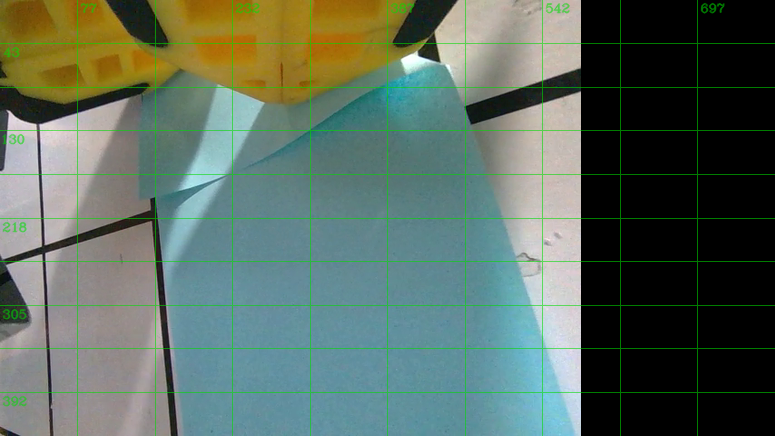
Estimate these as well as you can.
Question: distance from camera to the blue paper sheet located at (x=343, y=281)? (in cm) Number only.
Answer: 8.5

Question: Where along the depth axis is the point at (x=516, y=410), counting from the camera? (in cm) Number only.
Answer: 6.4

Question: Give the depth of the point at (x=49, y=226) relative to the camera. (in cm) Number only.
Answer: 18.3

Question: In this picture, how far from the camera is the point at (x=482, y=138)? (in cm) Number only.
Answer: 6.9

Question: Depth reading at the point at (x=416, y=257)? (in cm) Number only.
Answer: 7.5

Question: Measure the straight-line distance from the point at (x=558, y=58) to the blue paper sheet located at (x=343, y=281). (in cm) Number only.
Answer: 6.0

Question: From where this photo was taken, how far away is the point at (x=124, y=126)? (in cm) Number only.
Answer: 14.3

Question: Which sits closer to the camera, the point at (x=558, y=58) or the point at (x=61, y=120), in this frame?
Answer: point at (x=558, y=58)

